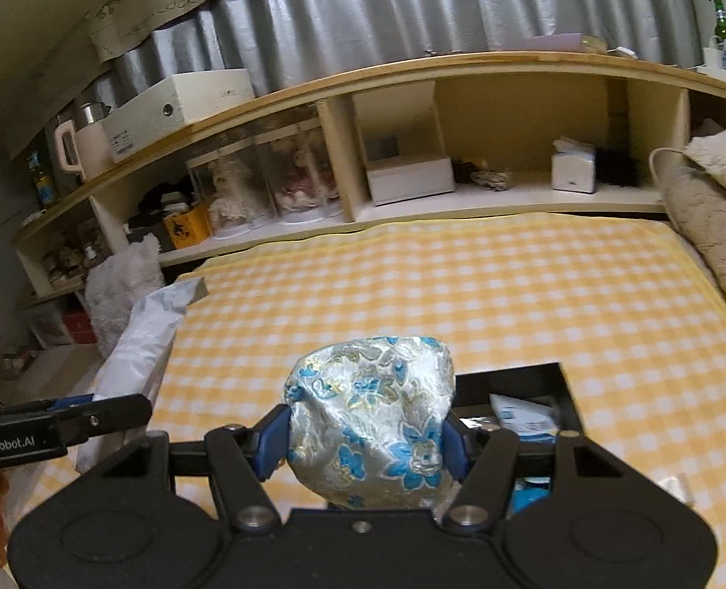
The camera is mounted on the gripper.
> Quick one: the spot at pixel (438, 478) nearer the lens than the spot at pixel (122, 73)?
Yes
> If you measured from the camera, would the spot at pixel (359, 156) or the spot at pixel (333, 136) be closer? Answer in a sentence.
Comparing the spot at pixel (359, 156) with the spot at pixel (333, 136), the nearer to the camera is the spot at pixel (333, 136).
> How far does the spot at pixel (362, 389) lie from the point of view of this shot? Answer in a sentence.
Looking through the camera, the spot at pixel (362, 389) is about 0.129 meters away.
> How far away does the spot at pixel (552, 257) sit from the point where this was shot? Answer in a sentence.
The distance from the camera to the spot at pixel (552, 257) is 0.506 meters.
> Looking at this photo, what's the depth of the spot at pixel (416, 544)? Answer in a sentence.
The scene depth at the spot at pixel (416, 544) is 0.047 meters.
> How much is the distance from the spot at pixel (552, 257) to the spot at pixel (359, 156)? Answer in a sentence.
The Euclidean distance from the spot at pixel (552, 257) to the spot at pixel (359, 156) measures 0.443 meters.
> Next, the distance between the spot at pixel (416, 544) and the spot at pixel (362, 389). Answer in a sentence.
distance from the spot at pixel (416, 544) to the spot at pixel (362, 389) is roughly 0.083 meters
